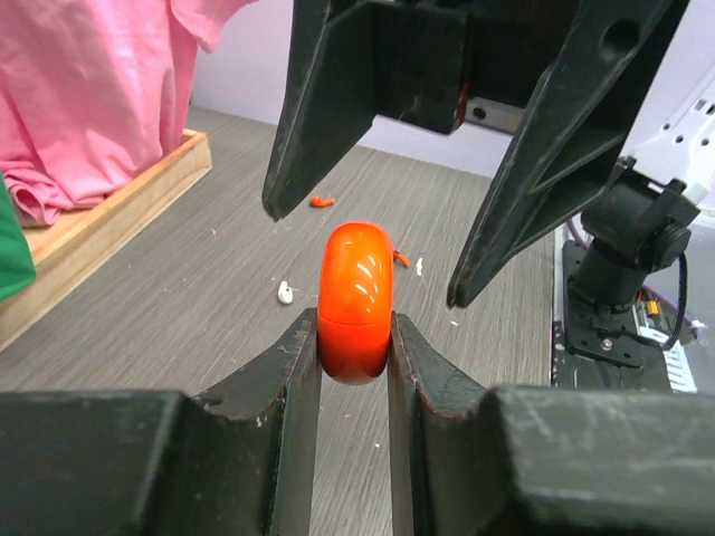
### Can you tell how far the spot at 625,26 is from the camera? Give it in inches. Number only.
4.2

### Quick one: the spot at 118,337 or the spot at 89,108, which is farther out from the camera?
spot at 89,108

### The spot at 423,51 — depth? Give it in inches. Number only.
6.5

